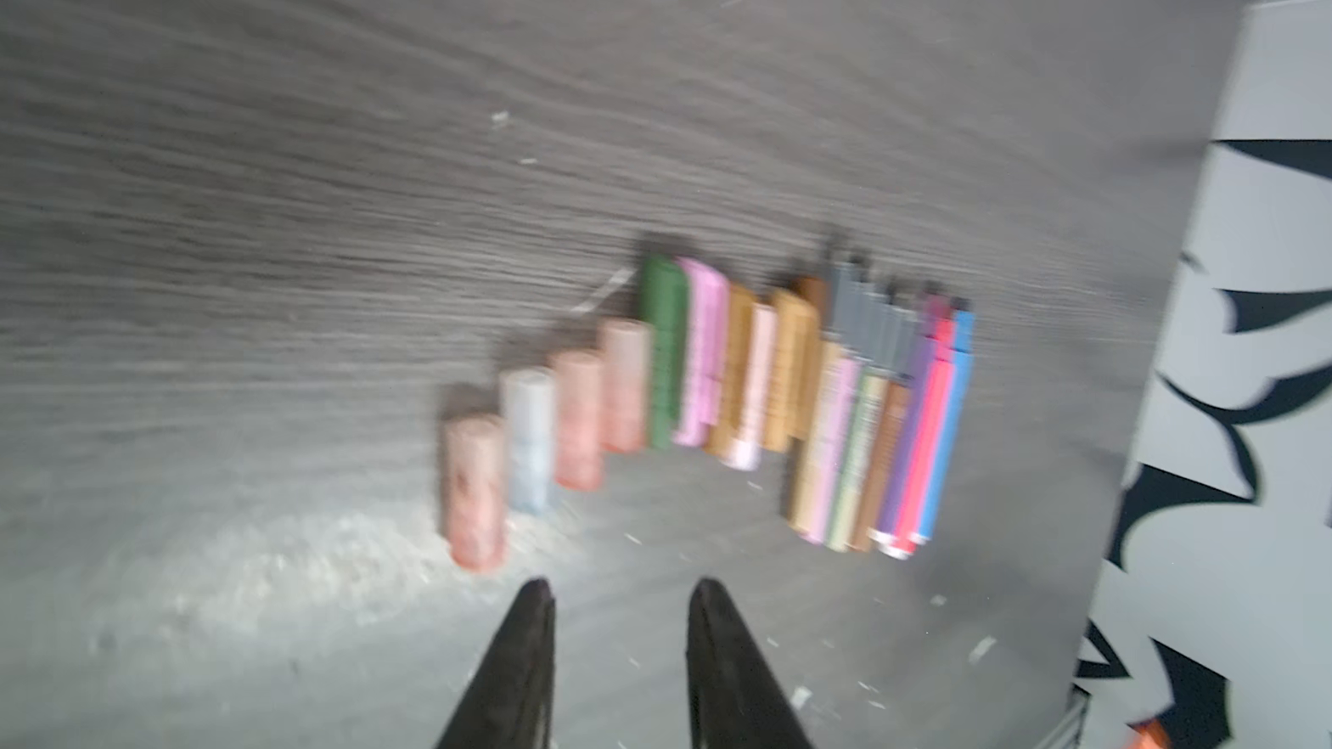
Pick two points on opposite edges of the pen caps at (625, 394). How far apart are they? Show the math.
True span: about 3.9 cm
Endpoints: (625, 319), (625, 453)
Span in pixels = 453 - 319 = 134 px
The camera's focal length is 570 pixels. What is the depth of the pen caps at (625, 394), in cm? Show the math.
Distance from the camera = focal length * true span / span in pixels = 570 * 3.9 / 134 = 16.6 cm
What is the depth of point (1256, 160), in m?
0.571
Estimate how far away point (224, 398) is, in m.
0.125
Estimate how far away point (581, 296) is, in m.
0.172
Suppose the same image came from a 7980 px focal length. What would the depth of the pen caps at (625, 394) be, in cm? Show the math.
Distance from the camera = focal length * true span / span in pixels = 7980 * 3.9 / 134 = 232.3 cm
